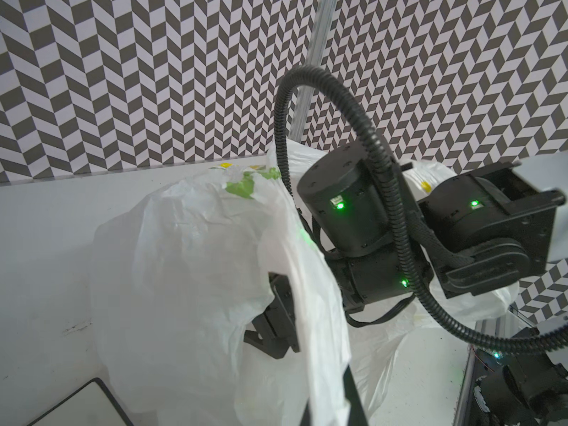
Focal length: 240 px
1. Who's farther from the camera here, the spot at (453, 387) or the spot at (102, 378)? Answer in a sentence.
Seen from the camera, of the spot at (453, 387) and the spot at (102, 378) the further one is the spot at (453, 387).
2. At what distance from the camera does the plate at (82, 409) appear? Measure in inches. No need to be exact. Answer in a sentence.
The plate at (82, 409) has a depth from the camera of 10 inches.
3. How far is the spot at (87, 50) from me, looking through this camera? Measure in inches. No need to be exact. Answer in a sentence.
By my estimate, the spot at (87, 50) is 18 inches from the camera.
